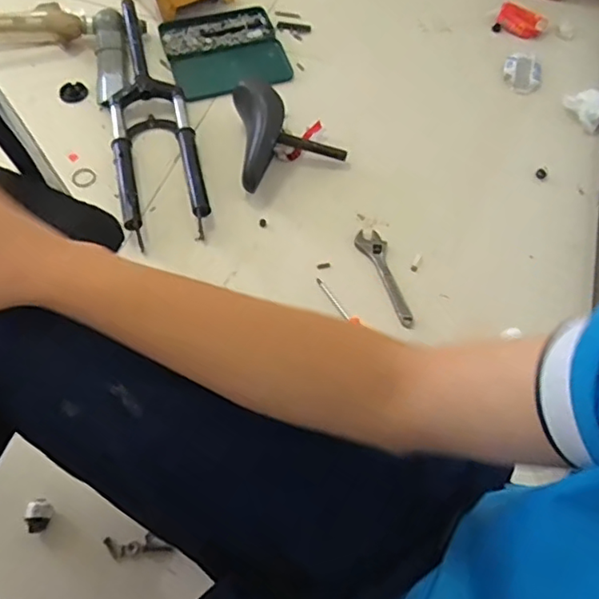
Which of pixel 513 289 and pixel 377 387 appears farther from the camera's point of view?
pixel 513 289

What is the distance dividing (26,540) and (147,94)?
0.793m

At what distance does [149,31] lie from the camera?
1282 millimetres

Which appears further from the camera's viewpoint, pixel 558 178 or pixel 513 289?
pixel 558 178

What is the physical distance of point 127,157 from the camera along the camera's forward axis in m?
1.061

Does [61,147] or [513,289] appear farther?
[61,147]

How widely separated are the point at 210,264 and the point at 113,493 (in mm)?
638

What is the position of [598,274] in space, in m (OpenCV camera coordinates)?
(0.514, -0.043, 0.988)

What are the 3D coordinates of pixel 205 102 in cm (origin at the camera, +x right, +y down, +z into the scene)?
(-18.9, -39.8, 115.9)

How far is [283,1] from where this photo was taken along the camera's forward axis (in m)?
1.399

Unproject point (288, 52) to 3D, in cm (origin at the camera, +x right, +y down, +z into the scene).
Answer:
(-2.5, -54.3, 124.6)

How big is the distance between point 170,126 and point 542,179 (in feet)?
2.411

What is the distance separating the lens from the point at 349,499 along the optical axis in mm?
401

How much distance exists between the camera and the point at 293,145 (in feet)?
3.561

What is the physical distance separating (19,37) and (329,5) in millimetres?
708

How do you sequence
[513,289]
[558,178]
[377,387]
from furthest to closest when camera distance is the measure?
[558,178]
[513,289]
[377,387]

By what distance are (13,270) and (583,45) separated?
1.346 m

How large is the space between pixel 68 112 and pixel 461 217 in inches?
31.31

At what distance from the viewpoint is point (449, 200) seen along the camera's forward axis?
3.606 ft

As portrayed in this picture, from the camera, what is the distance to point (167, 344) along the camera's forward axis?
1.176 feet

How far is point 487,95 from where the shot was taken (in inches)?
49.30

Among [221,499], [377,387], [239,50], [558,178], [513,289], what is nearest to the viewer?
[377,387]

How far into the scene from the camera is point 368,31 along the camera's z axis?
1340 millimetres
